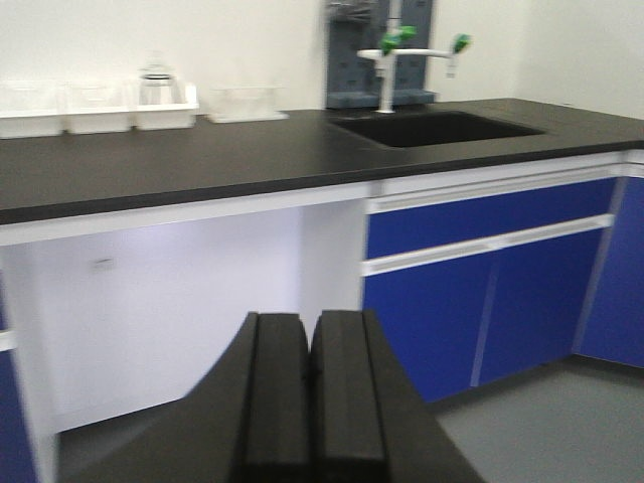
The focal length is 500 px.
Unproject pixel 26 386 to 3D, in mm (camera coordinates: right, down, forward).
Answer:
(-509, 302, 892)

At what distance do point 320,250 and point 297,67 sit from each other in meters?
0.661

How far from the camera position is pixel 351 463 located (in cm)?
7.1

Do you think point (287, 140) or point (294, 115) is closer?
point (287, 140)

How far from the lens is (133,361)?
131.0cm

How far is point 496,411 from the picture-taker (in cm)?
140.0

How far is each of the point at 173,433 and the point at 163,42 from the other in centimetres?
150.0

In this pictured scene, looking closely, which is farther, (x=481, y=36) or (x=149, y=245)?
(x=481, y=36)

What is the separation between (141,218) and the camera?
832 millimetres

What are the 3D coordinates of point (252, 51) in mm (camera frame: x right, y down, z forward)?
(-184, -505, 1524)

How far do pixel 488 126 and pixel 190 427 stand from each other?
1.599 metres

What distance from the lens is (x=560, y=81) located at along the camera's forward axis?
1.820 metres

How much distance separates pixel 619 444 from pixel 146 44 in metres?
1.656

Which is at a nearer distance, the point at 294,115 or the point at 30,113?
the point at 30,113

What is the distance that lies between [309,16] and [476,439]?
130.1cm

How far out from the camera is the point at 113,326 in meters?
1.251

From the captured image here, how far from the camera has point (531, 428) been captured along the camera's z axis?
1.344 metres

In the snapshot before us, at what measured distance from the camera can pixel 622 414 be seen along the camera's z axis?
4.595ft

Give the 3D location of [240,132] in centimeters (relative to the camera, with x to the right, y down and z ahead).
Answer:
(-18.5, -22.1, 129.2)

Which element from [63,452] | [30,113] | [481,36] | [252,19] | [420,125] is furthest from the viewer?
[481,36]

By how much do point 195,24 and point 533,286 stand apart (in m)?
1.184

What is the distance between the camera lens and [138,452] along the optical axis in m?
0.068

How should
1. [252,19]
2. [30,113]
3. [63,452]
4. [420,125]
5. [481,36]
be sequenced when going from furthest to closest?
[481,36] > [420,125] > [252,19] > [63,452] > [30,113]
